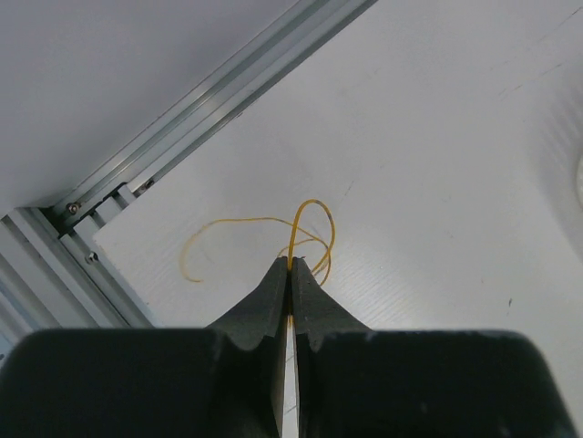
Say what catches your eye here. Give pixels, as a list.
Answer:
- yellow cable [310, 212]

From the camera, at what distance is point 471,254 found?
0.33m

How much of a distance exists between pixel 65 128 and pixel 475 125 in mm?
349

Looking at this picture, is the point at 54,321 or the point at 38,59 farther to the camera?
the point at 54,321

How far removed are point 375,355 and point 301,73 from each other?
32.7 cm

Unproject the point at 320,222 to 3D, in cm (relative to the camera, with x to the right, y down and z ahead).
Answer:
(2.4, -0.2, 33.0)

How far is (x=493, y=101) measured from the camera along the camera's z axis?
12.55 inches

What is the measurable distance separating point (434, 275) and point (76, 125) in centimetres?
33.5

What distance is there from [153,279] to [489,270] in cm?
31.5

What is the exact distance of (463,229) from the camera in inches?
12.87

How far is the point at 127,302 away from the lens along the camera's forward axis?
357 mm

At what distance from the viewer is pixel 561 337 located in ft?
1.08

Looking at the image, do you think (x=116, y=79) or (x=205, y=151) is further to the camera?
(x=205, y=151)

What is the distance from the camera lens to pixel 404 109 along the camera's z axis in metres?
0.32

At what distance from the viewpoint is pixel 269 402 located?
60mm

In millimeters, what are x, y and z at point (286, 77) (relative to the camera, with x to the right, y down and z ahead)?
(-6, -134, 324)

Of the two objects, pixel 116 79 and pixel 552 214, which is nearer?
pixel 116 79

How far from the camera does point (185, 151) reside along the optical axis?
0.34 m
